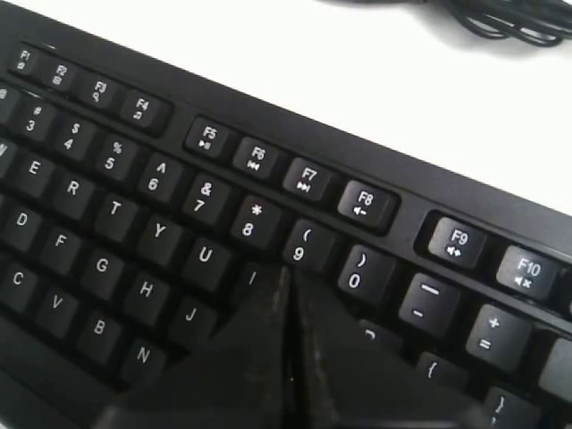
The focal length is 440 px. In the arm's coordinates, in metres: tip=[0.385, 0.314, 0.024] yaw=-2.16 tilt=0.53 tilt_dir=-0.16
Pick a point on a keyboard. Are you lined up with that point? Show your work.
Keyboard: pixel (155, 183)
Spot straight below the gripper: (301, 313)
Gap right in the picture ≈ -0.052 m
Gap up in the picture ≈ 0.041 m
Picture right, in the arm's axes = (cos(yaw), sin(yaw)) = (cos(-2.16), sin(-2.16)) = (-0.556, -0.831)
Picture up, in the arm's axes = (-sin(yaw), cos(yaw)) = (0.831, -0.556)
Move = gap right × picture right + gap up × picture up = -0.052 × (-0.556, -0.831) + 0.041 × (0.831, -0.556) = (0.063, 0.020) m
Goal = tip + move = (0.385, 0.314) + (0.063, 0.020) = (0.448, 0.334) m
Length of the move = √(0.063² + 0.020²) = 0.066 m
Lined up (within 0.02 m)? 0.066 ≥ 0.02, so no
